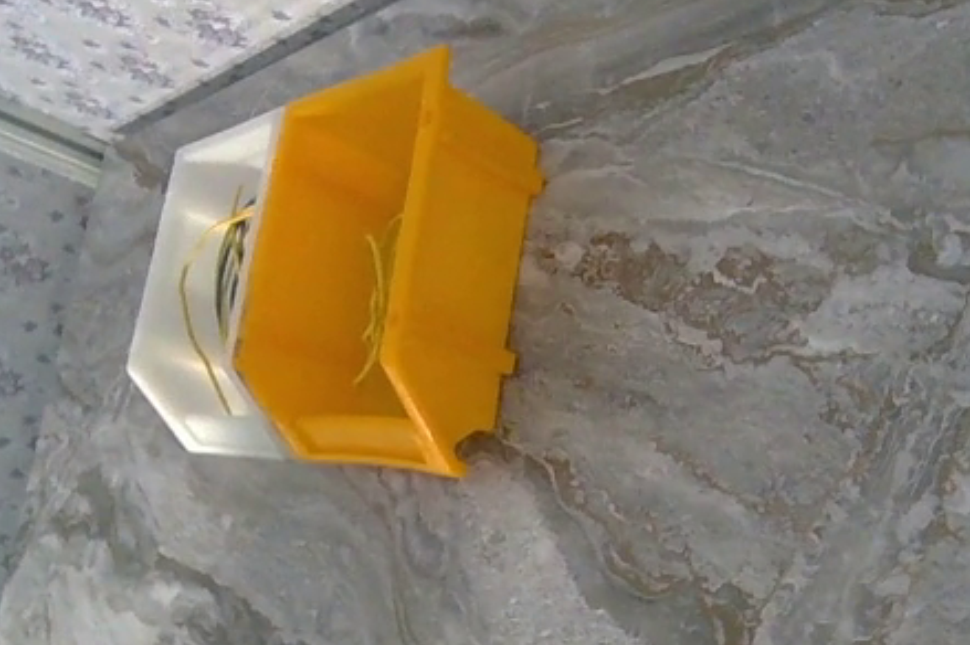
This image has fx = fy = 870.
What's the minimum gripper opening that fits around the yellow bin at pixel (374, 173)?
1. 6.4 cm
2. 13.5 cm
2. 13.5 cm
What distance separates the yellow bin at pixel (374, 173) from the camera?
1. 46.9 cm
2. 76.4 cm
1. 46.9 cm
